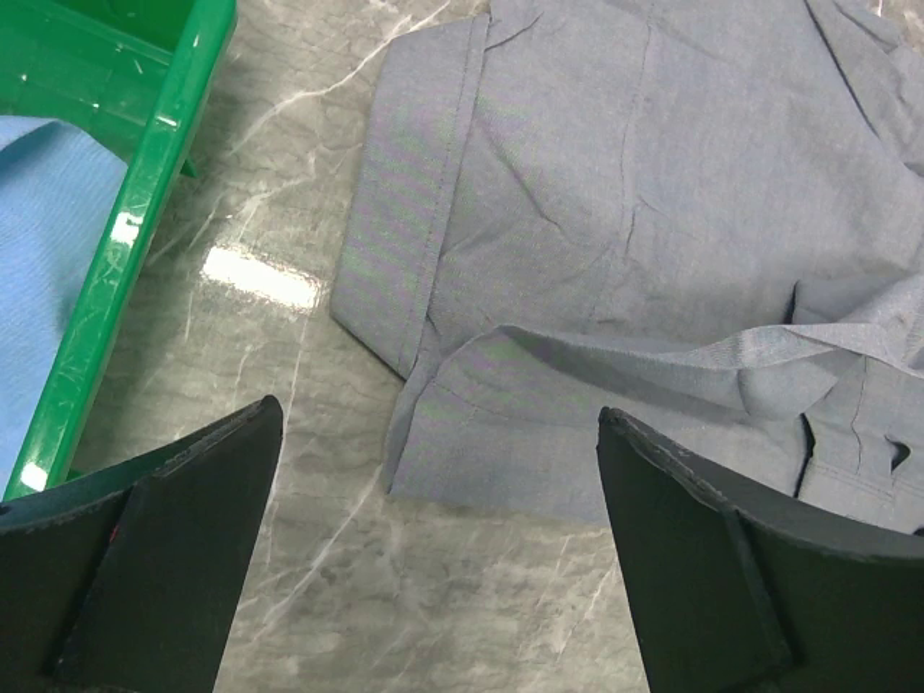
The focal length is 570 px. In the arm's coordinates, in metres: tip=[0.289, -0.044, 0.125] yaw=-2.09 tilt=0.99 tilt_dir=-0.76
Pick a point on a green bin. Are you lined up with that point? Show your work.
Green bin: at (120, 68)
Going straight down, the gripper lands at: (363, 403)
Gap right in the picture ≈ -0.102 m
Gap up in the picture ≈ 0.133 m
Picture right, in the arm's axes = (cos(yaw), sin(yaw)) = (cos(-2.09), sin(-2.09)) = (-0.496, -0.868)
Picture up, in the arm's axes = (-sin(yaw), cos(yaw)) = (0.868, -0.496)
Move = gap right · picture right + gap up · picture up = -0.102 · (-0.496, -0.868) + 0.133 · (0.868, -0.496) = (0.166, 0.023) m
New position = tip + move = (0.289, -0.044) + (0.166, 0.023) = (0.455, -0.021) m
Distance to move = √(0.166² + 0.023²) = 0.168 m
Lined up (within 0.02 m)? 0.168 ≥ 0.02, so no
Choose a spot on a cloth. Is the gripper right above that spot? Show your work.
Cloth: at (646, 208)
Going straight down, the gripper lands at: (363, 403)
Gap right in the picture ≈ 0.140 m
Gap up in the picture ≈ 0.100 m
Picture right, in the arm's axes = (cos(yaw), sin(yaw)) = (cos(-2.09), sin(-2.09)) = (-0.496, -0.868)
Picture up, in the arm's axes = (-sin(yaw), cos(yaw)) = (0.868, -0.496)
Move = gap right · picture right + gap up · picture up = 0.140 · (-0.496, -0.868) + 0.100 · (0.868, -0.496) = (0.017, -0.171) m
New position = tip + move = (0.289, -0.044) + (0.017, -0.171) = (0.306, -0.215) m
Distance to move = √(0.017² + (-0.171)²) = 0.172 m
Lined up (within 0.02 m)? 0.172 ≥ 0.02, so no
